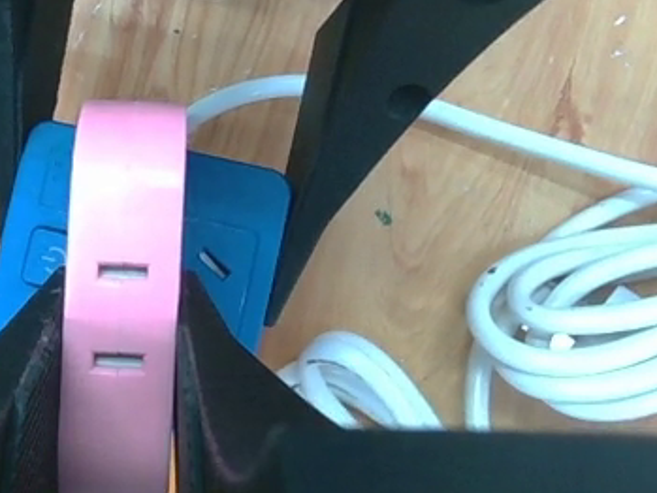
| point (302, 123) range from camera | 7.2 in |
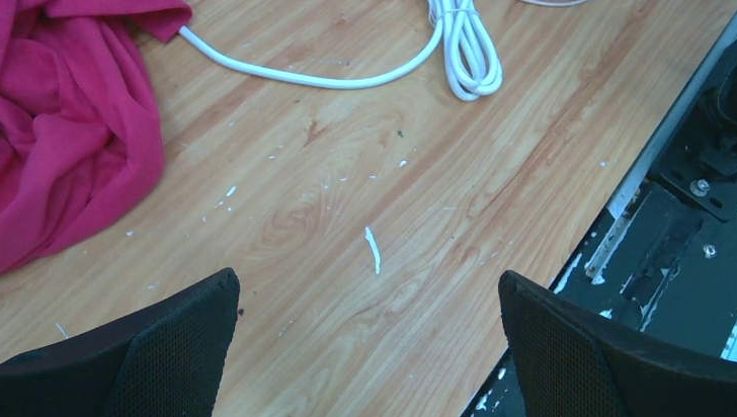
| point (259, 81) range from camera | 13.5 in |
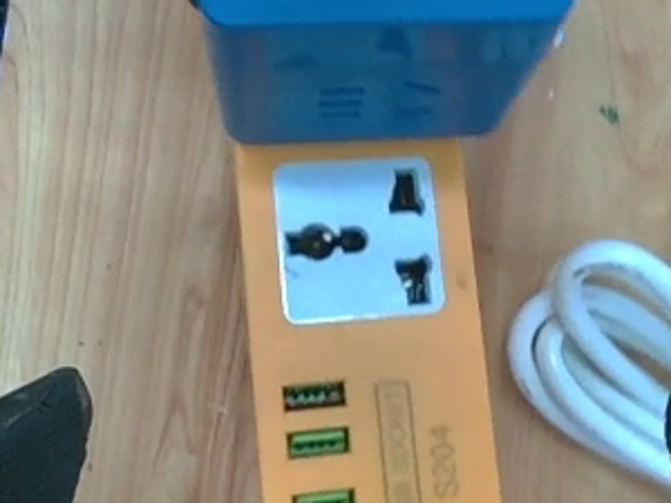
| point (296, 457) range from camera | 7.6 in |
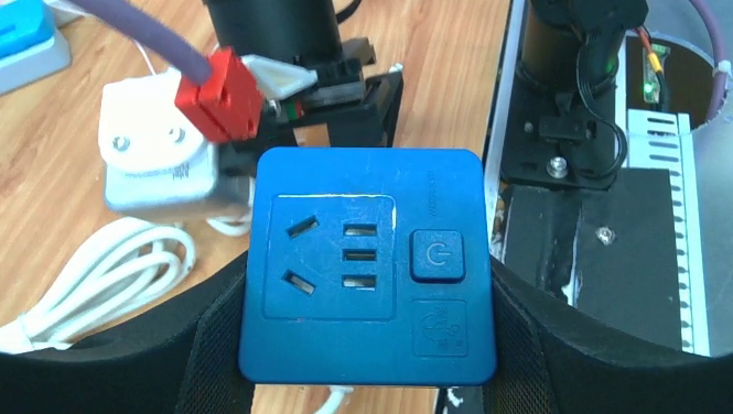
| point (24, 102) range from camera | 16.9 in |
